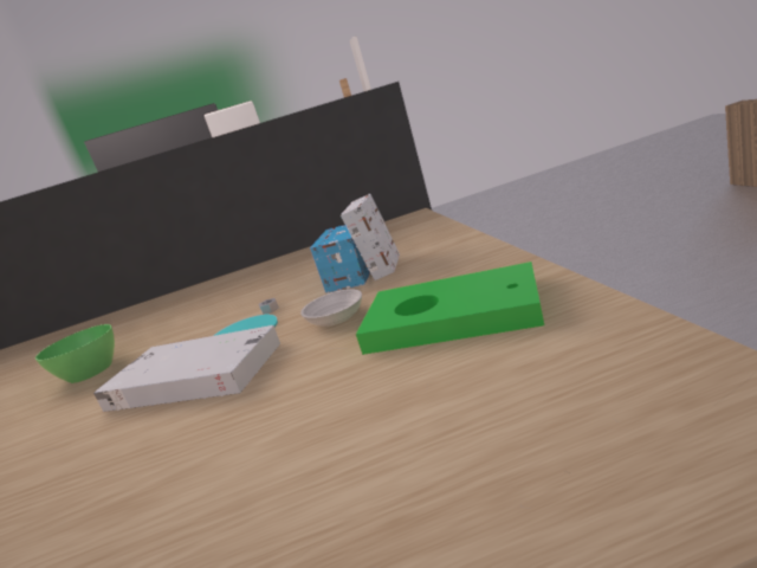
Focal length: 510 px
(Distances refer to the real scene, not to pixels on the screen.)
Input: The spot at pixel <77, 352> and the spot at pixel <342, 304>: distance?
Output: 36.2cm
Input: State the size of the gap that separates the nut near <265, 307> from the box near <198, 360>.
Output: 11.4cm
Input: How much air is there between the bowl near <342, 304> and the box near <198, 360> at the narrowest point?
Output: 3.7cm
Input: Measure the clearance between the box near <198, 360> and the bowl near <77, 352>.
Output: 8.7cm
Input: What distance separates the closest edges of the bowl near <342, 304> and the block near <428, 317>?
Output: 2.2cm
